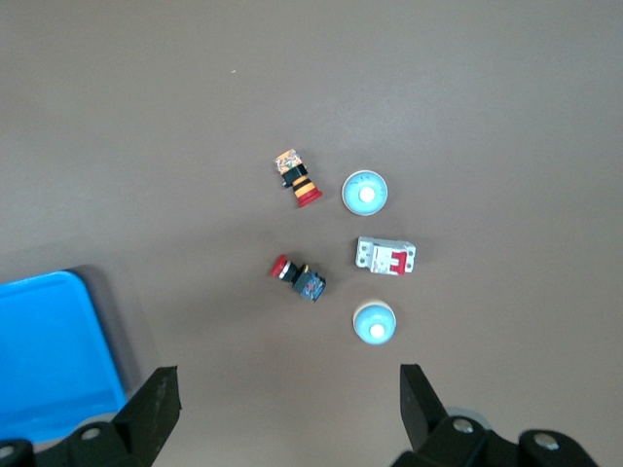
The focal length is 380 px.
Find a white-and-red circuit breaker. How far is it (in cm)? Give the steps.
Pixel: (384, 257)
Endpoints: (357, 253), (415, 259)
Size in pixels = sqrt((415 - 357)^2 + (259 - 253)^2) = 58 px
Actual size ≈ 7.9 cm
Distance = focal length * actual size / size in pixels = 380 * 7.9 / 58 = 51.8 cm
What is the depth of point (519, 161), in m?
0.53
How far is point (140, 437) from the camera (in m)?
0.12
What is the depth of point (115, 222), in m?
0.57
